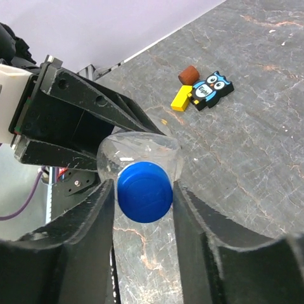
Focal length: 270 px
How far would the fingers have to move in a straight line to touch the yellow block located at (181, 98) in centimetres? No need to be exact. 36 centimetres
